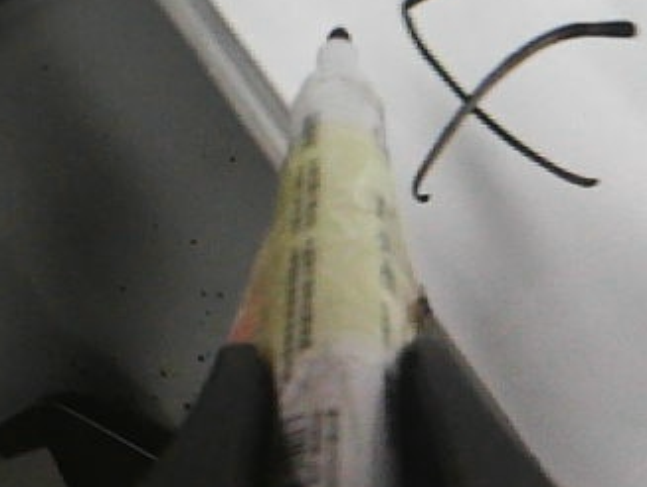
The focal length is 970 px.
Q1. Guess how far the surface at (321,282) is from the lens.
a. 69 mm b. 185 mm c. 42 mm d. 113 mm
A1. d

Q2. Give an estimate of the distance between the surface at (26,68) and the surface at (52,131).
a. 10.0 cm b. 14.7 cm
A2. a

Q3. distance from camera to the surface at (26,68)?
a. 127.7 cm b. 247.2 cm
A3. a

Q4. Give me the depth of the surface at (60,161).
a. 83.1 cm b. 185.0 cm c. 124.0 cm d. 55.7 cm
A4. c

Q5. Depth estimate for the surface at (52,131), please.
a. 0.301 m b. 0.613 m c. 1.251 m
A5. c

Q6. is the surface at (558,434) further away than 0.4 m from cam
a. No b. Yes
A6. a

